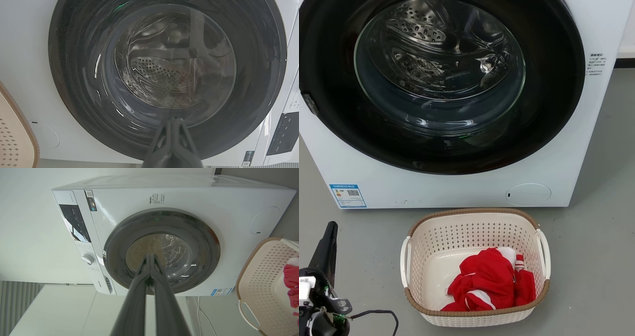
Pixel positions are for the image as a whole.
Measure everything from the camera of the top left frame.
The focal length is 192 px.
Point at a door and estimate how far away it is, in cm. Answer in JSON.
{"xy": [76, 75], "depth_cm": 42.2}
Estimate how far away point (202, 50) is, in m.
0.434
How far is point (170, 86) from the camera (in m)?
0.510
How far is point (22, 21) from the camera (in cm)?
38.8
